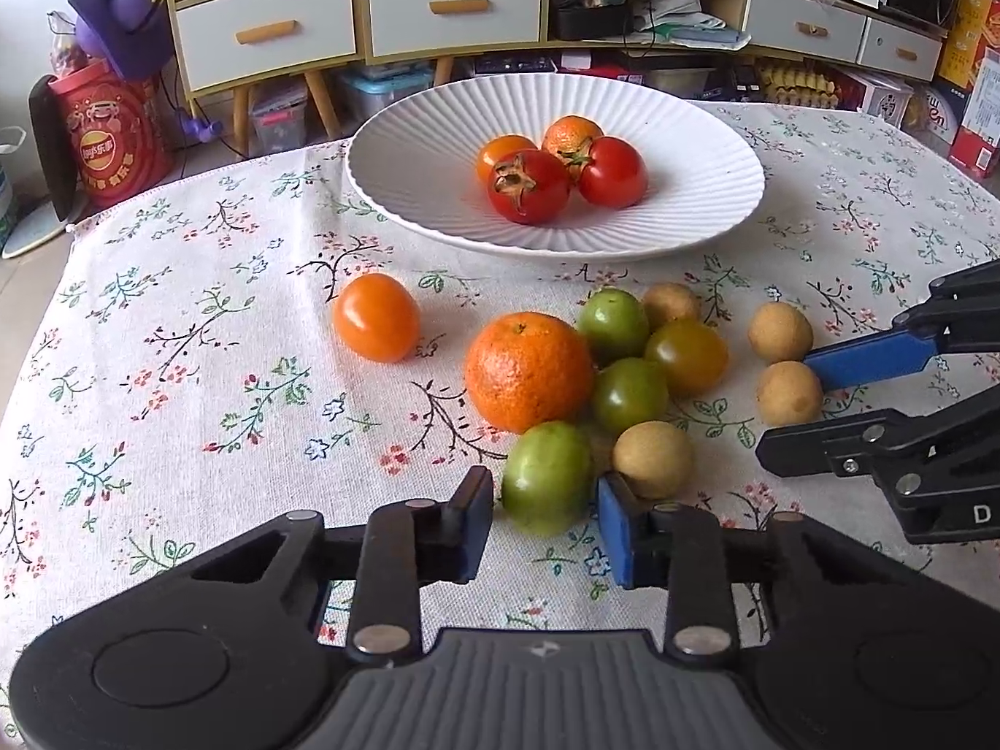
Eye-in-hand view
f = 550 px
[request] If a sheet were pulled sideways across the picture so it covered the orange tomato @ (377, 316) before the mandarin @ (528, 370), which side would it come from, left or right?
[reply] Left
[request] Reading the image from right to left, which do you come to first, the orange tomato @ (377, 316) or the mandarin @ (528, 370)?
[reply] The mandarin
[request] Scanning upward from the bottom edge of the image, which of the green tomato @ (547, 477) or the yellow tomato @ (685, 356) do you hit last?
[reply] The yellow tomato
